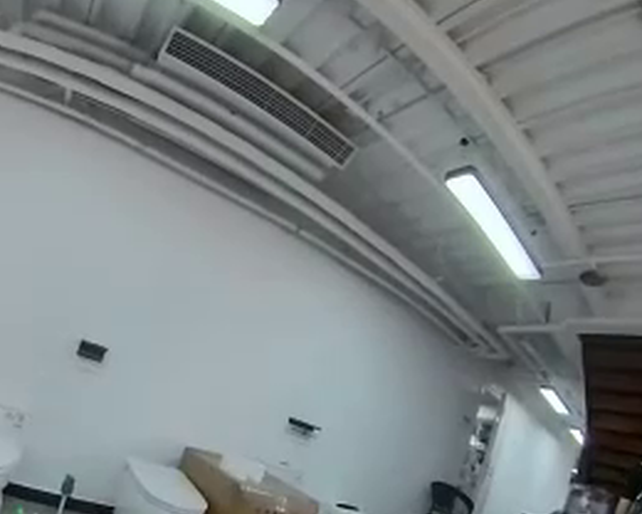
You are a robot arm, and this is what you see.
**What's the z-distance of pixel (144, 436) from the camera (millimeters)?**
2044 mm

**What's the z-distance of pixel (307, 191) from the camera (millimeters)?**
2731 mm

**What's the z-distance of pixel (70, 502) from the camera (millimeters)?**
1603 mm

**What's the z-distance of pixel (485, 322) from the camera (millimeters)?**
4160 mm

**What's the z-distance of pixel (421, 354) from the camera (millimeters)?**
4067 mm

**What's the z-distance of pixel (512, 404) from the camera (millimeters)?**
5207 mm

